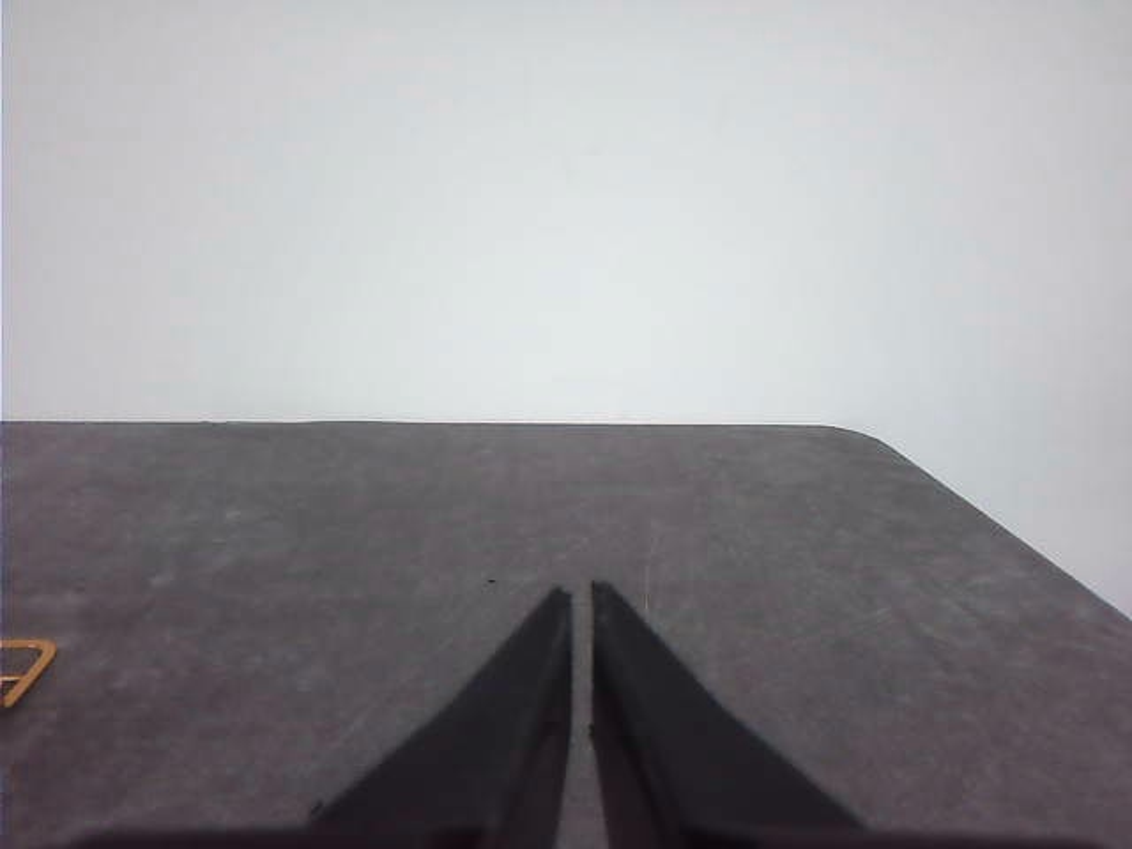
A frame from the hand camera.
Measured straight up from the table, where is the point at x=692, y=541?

Its height is 0.00 m.

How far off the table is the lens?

It's 0.24 m up.

